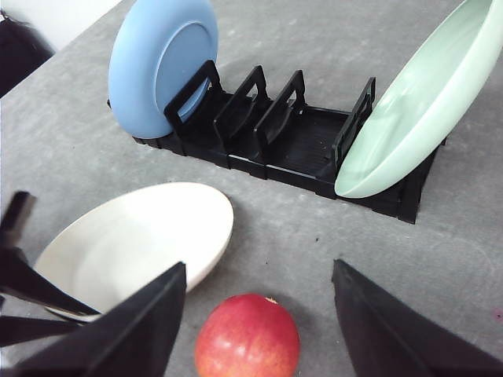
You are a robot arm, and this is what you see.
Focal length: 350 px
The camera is 32.2 centimetres above the table.
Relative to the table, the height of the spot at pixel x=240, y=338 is 7.5 centimetres.
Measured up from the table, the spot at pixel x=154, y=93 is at 10.8 centimetres.
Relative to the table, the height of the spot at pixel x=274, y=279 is 0.0 centimetres.
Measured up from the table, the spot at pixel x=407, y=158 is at 12.4 centimetres.
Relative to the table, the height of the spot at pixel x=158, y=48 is 15.1 centimetres.
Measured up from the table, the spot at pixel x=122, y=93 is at 12.9 centimetres.
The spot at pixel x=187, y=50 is 11.9 centimetres above the table.
